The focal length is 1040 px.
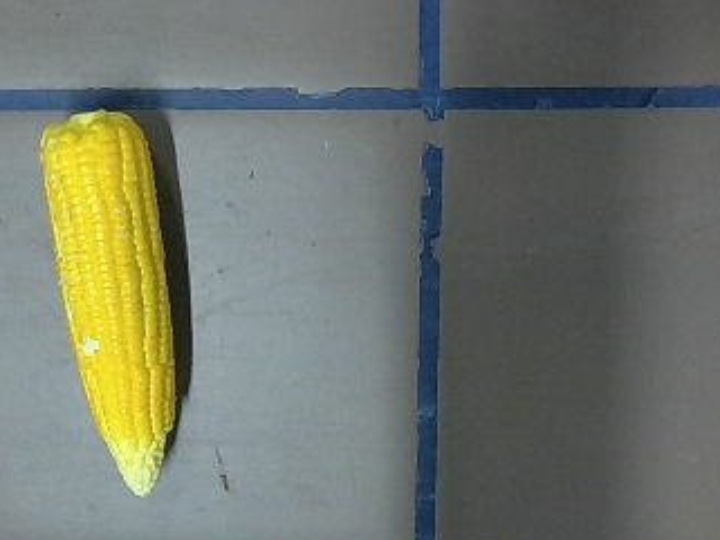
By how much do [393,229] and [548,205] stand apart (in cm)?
7.5

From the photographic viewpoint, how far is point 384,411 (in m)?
0.524

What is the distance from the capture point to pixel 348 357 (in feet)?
1.699

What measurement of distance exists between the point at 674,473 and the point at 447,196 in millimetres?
185

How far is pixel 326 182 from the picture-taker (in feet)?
1.634

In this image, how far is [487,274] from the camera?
0.509m

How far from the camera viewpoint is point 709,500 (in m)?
0.538

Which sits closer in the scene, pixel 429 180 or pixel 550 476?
pixel 429 180

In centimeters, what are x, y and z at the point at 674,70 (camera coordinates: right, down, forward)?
(14.6, -9.3, 48.8)

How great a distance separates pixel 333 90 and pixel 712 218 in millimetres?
192

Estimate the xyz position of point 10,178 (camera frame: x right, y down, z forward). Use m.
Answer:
(-0.168, -0.044, 0.495)

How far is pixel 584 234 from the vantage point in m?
0.505

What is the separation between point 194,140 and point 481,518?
24.1 centimetres

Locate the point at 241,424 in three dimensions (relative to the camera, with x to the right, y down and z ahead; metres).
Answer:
(-0.060, 0.078, 0.525)

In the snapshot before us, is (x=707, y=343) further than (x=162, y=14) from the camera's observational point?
Yes

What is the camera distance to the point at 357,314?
0.513 m

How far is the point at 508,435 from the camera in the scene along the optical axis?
52.8cm

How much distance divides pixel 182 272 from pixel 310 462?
11.7cm

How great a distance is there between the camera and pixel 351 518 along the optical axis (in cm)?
53.7

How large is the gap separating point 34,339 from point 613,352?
0.287 m
